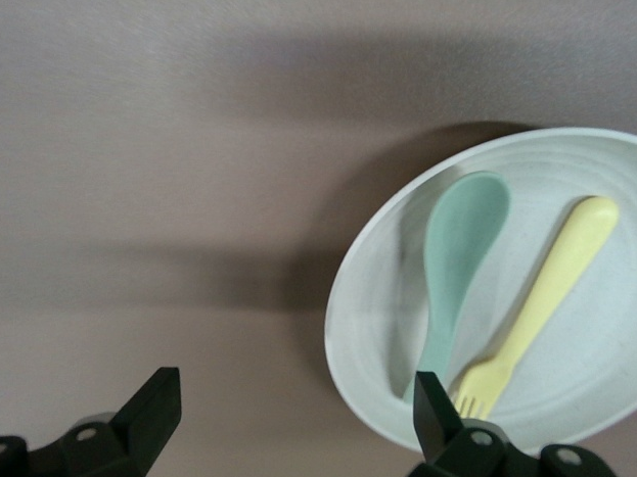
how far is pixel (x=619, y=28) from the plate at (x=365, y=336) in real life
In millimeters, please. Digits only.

187

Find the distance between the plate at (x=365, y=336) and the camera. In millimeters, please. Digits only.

227

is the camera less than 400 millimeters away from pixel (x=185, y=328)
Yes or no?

Yes

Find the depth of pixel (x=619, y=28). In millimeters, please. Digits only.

168

